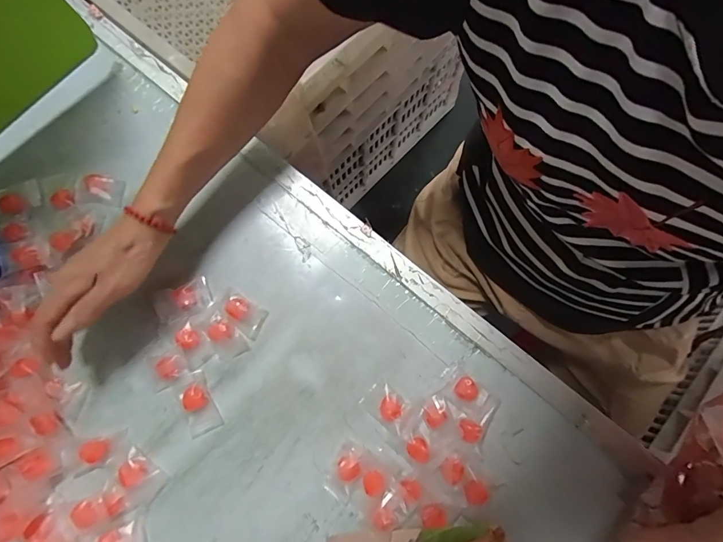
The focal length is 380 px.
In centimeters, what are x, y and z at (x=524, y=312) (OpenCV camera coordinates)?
(20.3, 5.1, 46.7)

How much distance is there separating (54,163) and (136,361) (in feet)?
0.81

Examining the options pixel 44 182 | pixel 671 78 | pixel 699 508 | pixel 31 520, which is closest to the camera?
pixel 671 78

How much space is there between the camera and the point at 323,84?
47.2 cm

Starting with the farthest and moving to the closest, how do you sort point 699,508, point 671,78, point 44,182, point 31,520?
point 44,182
point 31,520
point 699,508
point 671,78

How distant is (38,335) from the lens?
0.995ft

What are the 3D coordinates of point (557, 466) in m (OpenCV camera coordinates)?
(0.187, 0.186, 0.359)

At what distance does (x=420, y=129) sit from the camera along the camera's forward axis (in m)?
1.17

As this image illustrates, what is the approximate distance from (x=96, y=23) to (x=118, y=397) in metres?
0.46

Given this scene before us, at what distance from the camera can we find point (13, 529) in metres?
0.32

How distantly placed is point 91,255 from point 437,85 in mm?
943

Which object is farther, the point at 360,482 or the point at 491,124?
the point at 360,482

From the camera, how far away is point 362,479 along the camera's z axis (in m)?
0.35

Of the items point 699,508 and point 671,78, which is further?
point 699,508

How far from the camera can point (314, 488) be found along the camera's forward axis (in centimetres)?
35.5

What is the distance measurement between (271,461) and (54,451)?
7.95 inches

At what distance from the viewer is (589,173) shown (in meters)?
0.25

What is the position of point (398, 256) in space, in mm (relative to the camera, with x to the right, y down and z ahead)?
(39, -15, 395)

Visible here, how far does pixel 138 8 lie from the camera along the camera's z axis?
0.52 meters

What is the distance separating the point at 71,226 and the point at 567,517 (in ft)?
1.86

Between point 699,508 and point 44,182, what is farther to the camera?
point 44,182

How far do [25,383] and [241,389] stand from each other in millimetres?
204

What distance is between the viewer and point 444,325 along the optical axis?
383 millimetres
